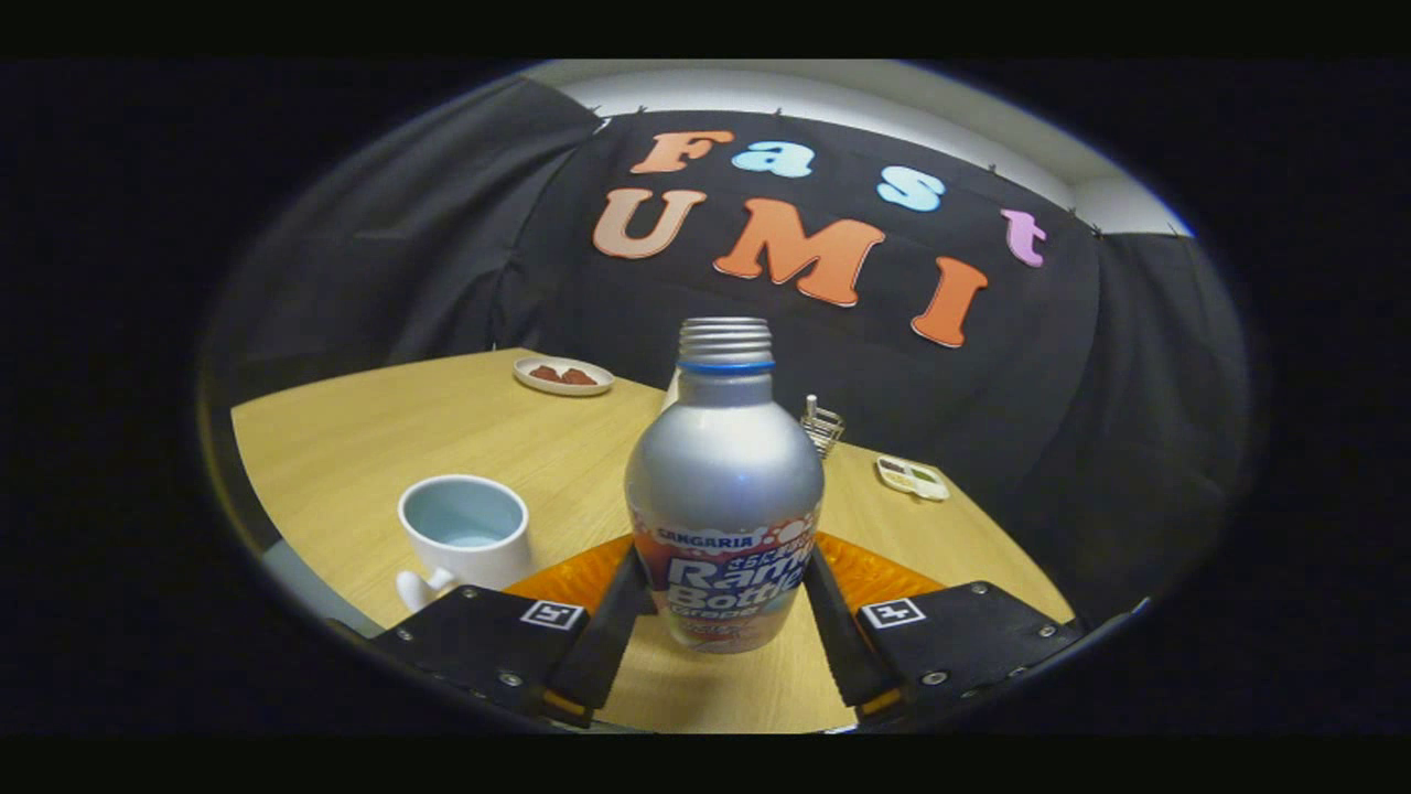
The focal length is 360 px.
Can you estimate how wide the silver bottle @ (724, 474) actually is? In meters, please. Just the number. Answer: 0.062
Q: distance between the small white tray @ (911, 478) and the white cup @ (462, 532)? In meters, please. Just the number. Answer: 0.766
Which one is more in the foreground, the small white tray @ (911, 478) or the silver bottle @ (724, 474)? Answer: silver bottle
